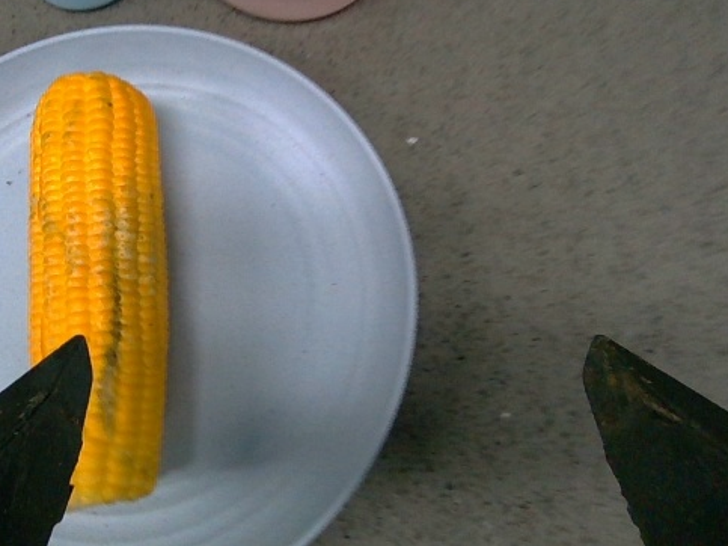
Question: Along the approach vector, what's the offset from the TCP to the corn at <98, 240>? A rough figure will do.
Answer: 9 cm

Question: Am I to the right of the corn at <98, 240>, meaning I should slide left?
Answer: Yep

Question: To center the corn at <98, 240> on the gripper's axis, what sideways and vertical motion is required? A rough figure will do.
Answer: Left by 7 cm, down by 4 cm

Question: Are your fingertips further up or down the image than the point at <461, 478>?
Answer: Up

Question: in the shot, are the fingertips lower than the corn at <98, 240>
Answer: Yep

